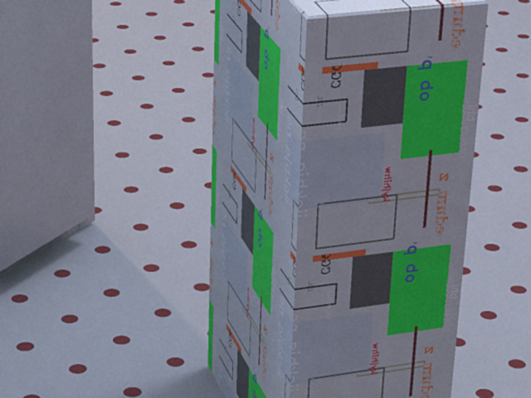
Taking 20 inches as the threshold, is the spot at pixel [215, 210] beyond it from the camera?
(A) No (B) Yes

B

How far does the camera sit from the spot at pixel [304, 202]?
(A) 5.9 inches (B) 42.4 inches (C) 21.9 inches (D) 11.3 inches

C

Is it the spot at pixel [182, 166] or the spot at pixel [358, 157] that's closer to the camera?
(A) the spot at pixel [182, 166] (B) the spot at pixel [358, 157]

B

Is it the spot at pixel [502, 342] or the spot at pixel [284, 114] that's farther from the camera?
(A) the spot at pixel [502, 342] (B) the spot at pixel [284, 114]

A

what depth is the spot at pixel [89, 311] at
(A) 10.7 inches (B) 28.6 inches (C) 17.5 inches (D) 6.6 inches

B

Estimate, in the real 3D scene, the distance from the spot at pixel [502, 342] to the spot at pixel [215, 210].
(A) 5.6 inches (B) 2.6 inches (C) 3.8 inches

A

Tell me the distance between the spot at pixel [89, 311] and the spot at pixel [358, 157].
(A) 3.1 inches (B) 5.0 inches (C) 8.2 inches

C

